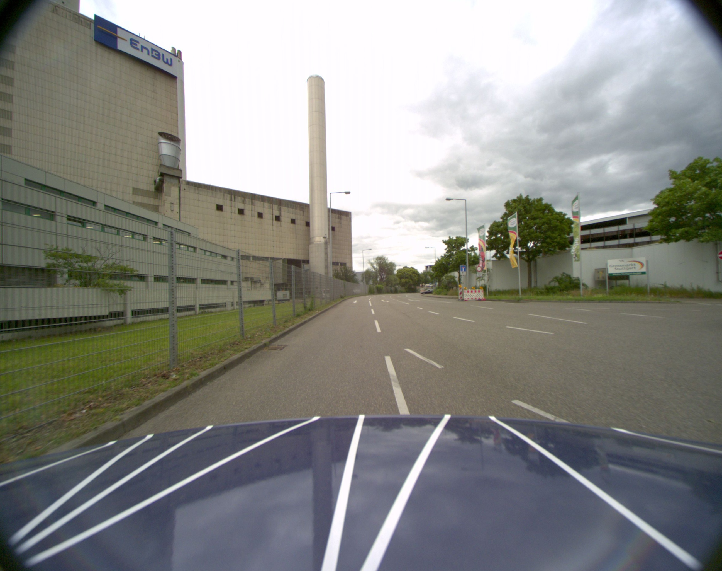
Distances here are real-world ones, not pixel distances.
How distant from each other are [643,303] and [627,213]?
6729cm

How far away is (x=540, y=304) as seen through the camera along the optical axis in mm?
18028

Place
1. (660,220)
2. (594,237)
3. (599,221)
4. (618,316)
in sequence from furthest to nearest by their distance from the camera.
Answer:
(594,237)
(599,221)
(660,220)
(618,316)

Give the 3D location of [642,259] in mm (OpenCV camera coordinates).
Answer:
(21335, -2186, 19299)

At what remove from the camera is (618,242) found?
2422 inches

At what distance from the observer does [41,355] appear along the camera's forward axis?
714 cm

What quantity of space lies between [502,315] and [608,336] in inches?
204

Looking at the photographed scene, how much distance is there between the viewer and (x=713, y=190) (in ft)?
60.3

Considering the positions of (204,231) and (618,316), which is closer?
(618,316)

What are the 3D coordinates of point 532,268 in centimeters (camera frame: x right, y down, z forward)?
(1877, -221, 2799)

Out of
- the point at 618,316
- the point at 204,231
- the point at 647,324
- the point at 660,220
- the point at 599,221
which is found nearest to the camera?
the point at 647,324

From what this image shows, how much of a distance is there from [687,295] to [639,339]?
19.3m

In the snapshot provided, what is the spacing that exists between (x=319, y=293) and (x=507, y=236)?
21.8 metres

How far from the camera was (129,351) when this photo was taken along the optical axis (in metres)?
6.22

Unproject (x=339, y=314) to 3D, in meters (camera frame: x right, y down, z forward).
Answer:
(-1.45, 1.63, 15.83)

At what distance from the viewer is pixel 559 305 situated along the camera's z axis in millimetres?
16412

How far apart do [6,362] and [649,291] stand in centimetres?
3345

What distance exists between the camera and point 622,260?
65.8 feet

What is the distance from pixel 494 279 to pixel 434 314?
2229 centimetres

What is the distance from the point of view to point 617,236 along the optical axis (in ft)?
231

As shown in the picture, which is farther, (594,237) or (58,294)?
(594,237)

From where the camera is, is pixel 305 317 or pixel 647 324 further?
pixel 305 317

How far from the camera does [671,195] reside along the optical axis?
1730 cm
